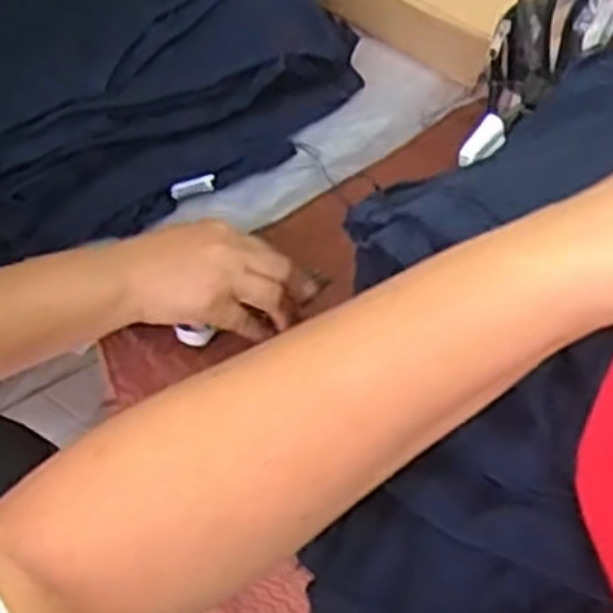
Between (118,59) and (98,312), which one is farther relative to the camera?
(118,59)

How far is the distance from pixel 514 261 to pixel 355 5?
62.7cm

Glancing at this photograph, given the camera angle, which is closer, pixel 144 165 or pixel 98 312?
pixel 98 312

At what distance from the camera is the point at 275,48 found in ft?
2.44

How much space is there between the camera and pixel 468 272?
0.28m

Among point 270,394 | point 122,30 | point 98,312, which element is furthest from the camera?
point 122,30

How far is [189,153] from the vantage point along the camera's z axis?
2.399 ft

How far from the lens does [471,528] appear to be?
39.6 cm

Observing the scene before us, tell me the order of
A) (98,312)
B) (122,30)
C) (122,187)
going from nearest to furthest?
1. (98,312)
2. (122,187)
3. (122,30)

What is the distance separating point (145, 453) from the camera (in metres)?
0.31

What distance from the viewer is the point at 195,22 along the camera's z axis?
0.79 metres

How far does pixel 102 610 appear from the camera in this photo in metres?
0.31

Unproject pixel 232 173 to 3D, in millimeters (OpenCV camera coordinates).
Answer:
(-60, -107, 745)

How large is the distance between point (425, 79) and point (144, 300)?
1.193 feet

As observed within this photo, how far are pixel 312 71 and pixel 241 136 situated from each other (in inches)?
3.34

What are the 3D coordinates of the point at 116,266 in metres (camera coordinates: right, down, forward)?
(-0.122, -0.026, 0.595)

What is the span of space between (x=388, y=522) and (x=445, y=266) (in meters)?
0.17

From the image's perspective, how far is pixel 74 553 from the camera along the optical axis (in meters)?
0.30

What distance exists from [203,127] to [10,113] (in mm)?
152

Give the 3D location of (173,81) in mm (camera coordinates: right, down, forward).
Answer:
(-106, -179, 730)

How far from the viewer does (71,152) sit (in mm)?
687

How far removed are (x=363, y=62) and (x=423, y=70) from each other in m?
0.05

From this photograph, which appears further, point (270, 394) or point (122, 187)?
point (122, 187)
